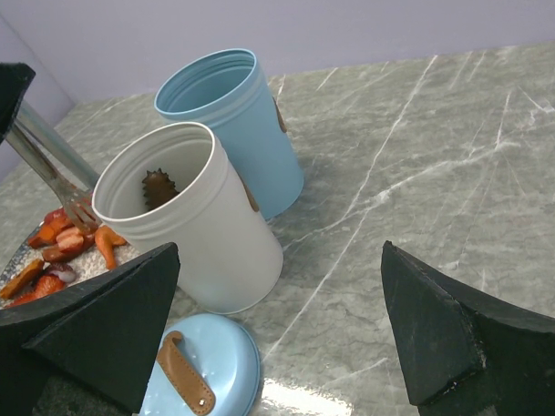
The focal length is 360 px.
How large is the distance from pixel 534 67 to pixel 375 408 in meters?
0.436

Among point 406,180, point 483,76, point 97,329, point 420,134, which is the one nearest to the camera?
point 97,329

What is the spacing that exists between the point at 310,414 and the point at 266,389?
0.042 metres

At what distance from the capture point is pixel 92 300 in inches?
3.49

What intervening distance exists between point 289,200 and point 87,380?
1.098 feet

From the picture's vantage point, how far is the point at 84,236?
46.1cm

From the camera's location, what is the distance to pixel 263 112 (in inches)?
13.45

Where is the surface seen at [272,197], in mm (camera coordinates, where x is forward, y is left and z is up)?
(397, 5, 11)

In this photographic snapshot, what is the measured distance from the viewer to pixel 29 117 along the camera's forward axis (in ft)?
1.145

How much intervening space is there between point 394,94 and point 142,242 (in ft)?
1.261

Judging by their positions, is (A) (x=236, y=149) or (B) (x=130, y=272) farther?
(A) (x=236, y=149)

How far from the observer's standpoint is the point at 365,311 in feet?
1.003

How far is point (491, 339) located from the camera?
0.064m

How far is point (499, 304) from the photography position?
0.270 feet

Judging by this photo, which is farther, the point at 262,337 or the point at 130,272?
the point at 262,337

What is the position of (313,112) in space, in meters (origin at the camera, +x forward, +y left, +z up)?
(0.516, -0.052, 0.138)

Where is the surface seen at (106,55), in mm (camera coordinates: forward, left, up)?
(728, 345, 306)

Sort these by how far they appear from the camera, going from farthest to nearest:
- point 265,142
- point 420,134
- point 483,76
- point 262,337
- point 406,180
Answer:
point 483,76 > point 420,134 > point 406,180 > point 265,142 > point 262,337

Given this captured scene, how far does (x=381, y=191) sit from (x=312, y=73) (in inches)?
11.59

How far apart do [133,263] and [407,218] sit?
0.293m

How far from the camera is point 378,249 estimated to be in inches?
13.39

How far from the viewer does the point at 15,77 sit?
0.317m

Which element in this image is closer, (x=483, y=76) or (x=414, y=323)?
(x=414, y=323)
